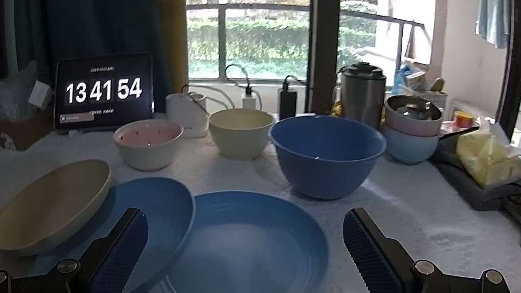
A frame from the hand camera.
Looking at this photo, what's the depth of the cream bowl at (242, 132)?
0.438 meters

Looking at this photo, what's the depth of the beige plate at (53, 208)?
0.309 meters

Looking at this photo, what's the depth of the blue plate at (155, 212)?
0.281 meters

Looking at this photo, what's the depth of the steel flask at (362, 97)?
0.442 meters

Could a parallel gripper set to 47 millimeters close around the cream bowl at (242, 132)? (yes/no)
No

